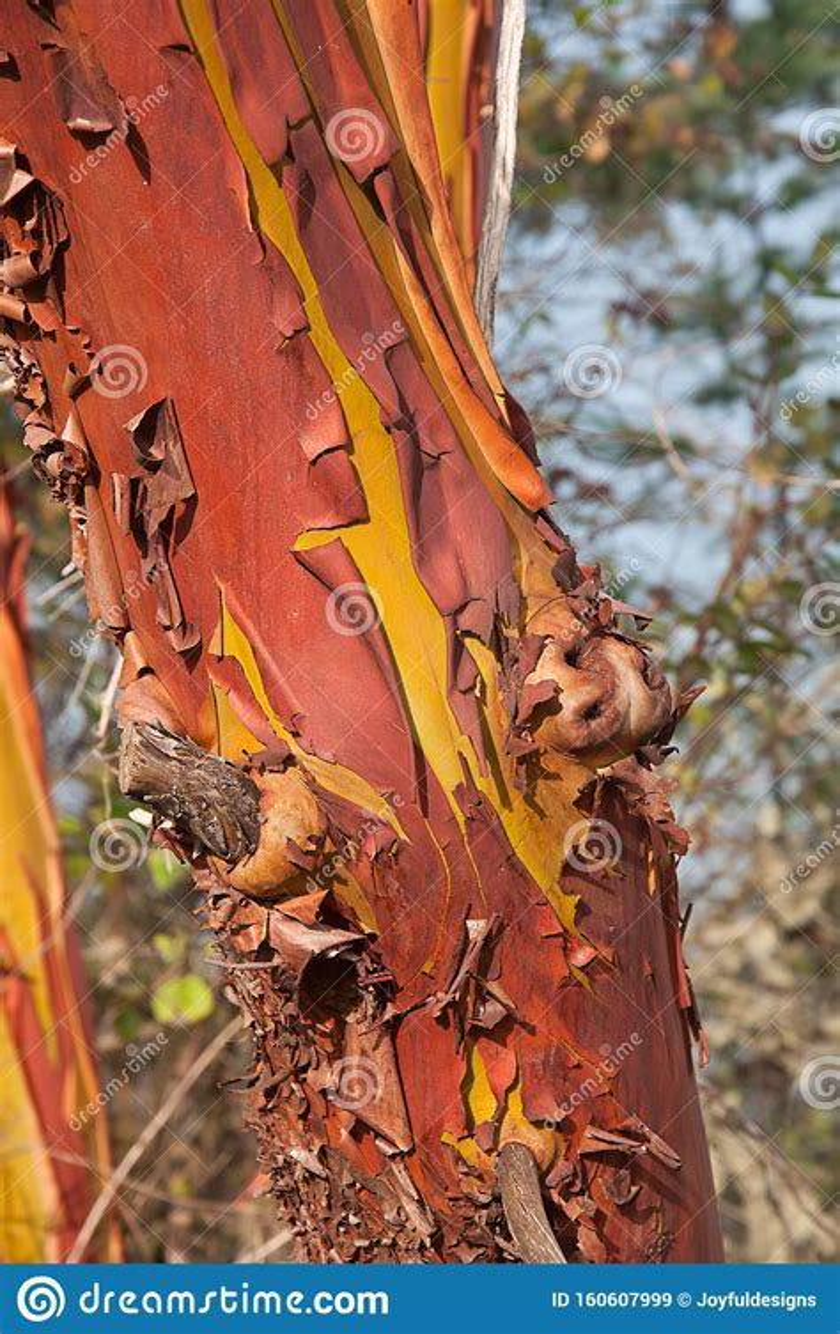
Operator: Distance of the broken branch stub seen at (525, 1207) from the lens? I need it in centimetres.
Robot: 103.8 centimetres
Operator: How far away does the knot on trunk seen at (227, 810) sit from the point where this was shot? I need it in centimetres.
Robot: 102.2 centimetres
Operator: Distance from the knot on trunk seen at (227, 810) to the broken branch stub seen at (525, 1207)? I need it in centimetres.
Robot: 26.1 centimetres
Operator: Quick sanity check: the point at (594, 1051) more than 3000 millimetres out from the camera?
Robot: no
